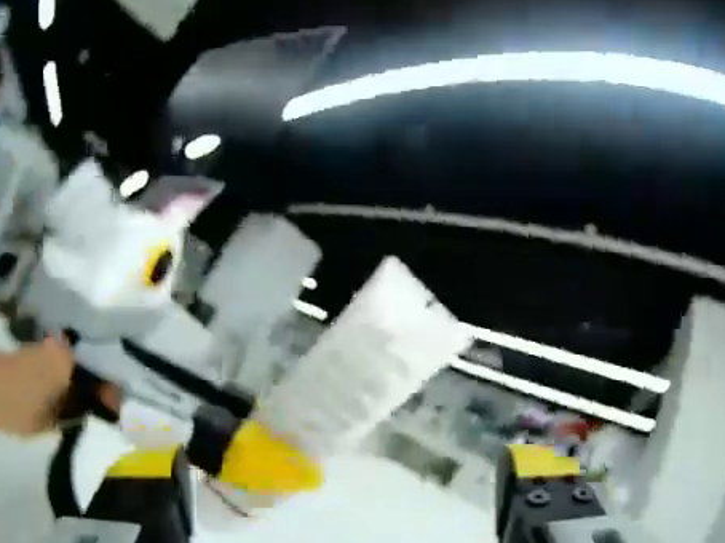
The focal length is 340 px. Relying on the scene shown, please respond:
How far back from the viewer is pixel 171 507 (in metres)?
0.06

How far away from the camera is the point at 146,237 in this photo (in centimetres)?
14.7

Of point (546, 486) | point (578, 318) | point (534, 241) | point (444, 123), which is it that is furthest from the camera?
point (578, 318)

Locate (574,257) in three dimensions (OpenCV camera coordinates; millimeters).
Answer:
(1953, -167, 2706)

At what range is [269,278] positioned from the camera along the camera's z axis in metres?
4.43

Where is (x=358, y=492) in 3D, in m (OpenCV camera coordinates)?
(-0.003, 0.412, 0.539)

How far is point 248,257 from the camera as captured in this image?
4.38 m

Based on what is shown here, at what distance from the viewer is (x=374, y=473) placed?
0.74 metres

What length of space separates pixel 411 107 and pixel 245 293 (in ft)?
9.78

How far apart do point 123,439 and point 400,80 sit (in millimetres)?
2190

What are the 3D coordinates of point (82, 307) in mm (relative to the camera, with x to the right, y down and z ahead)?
(-135, 14, 122)

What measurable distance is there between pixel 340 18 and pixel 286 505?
2.60m

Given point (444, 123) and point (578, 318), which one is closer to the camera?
point (444, 123)

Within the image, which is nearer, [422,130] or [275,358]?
[422,130]

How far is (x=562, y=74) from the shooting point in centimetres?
124.3

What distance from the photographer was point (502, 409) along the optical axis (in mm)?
4570

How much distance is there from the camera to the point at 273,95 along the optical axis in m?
0.68

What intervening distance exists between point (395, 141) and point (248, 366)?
9.234 feet

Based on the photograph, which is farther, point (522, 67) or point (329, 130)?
point (329, 130)

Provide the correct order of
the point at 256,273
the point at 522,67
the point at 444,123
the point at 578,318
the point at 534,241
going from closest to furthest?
1. the point at 522,67
2. the point at 444,123
3. the point at 534,241
4. the point at 578,318
5. the point at 256,273

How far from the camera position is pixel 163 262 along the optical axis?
6.36 inches

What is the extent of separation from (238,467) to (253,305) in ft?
13.97

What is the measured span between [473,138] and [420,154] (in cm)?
57.1
